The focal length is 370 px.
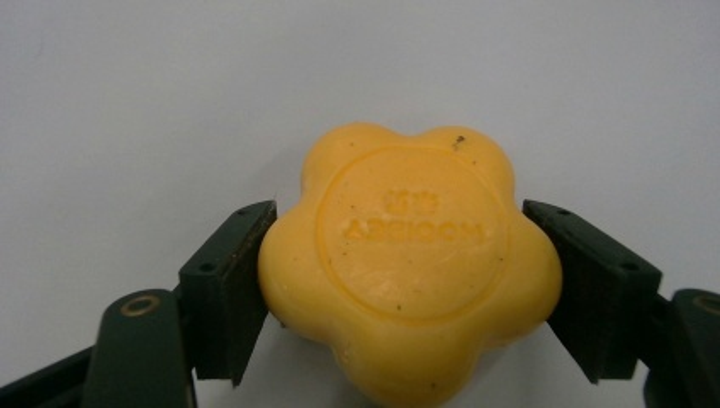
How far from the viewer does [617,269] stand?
0.215 feet

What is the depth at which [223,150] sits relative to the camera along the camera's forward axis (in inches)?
4.89

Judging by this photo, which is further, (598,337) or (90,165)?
(90,165)

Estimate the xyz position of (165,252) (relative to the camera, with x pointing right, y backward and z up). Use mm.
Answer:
(-60, -113, -15)

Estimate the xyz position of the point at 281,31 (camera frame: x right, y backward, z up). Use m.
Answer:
(-0.030, -0.140, 0.066)

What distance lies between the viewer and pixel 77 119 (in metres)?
0.129

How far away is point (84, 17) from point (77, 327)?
0.390 ft

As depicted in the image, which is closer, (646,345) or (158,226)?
(646,345)

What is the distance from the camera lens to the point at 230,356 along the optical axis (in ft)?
0.224

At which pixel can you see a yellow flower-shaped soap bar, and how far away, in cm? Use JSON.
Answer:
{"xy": [408, 255], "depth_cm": 6.7}

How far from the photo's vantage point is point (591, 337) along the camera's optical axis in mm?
71

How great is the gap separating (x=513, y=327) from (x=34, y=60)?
184 millimetres

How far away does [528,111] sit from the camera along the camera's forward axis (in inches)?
4.97

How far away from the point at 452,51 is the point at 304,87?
56 mm

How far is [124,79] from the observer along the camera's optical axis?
13.5 cm

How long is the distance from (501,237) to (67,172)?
0.137 meters

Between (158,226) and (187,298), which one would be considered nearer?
(187,298)

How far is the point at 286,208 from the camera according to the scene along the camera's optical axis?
117 mm
